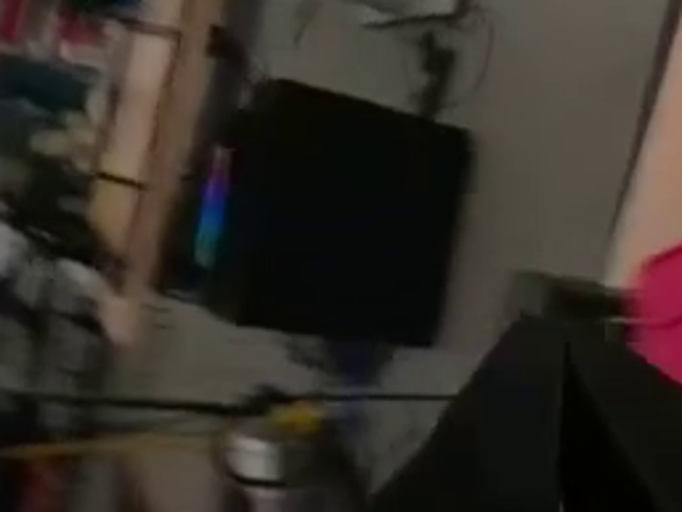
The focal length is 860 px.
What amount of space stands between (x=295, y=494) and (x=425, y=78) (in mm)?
1326

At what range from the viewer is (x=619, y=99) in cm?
178.2

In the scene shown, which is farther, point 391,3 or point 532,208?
point 391,3

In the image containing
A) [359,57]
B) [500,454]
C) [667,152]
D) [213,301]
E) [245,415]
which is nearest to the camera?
[500,454]

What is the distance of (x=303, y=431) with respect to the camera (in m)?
2.496

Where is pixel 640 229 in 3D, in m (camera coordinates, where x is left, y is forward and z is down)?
(-0.141, 0.389, -0.012)

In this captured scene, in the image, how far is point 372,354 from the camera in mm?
2459

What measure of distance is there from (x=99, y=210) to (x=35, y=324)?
369 mm

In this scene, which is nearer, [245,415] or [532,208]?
[532,208]

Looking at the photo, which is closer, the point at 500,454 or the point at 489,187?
the point at 500,454

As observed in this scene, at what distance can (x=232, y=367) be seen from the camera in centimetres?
310.2

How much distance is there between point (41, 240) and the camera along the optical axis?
2.506m

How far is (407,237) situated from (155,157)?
657 millimetres

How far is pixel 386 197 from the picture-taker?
2.181m

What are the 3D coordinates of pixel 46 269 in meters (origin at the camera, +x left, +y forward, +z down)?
(0.805, 2.567, 0.033)

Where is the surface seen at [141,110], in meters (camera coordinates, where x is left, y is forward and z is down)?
(0.510, 2.355, -0.386)

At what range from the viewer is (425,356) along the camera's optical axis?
2.310 meters

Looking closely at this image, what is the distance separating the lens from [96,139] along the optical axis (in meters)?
2.385

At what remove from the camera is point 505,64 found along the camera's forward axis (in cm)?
221.5

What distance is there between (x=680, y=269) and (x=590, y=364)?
18.9 centimetres

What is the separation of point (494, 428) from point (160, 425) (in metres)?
2.888

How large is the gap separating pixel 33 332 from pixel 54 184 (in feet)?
1.406

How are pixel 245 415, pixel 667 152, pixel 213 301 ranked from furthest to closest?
pixel 245 415 > pixel 213 301 > pixel 667 152
